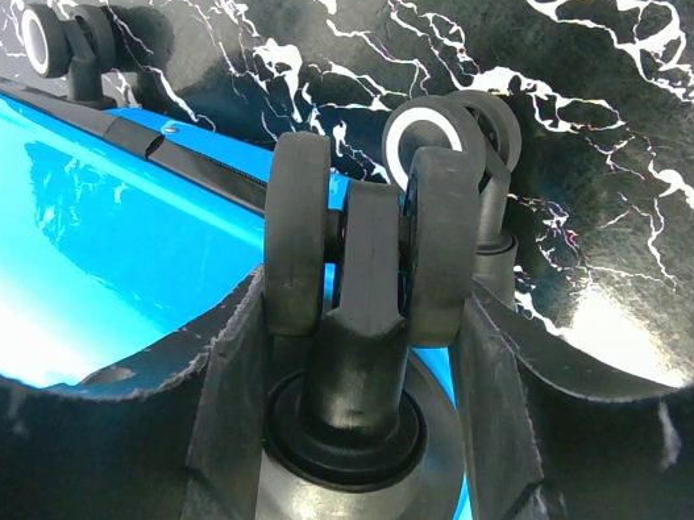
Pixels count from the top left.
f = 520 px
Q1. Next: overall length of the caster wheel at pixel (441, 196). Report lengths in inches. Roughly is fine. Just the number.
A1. 2

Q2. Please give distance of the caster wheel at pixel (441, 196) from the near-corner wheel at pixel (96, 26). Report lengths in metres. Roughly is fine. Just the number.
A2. 0.38

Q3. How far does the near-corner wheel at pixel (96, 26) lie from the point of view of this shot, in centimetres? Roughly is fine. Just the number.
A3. 39

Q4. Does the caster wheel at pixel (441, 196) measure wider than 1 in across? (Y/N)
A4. N

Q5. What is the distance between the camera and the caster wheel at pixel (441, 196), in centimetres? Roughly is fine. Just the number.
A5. 12

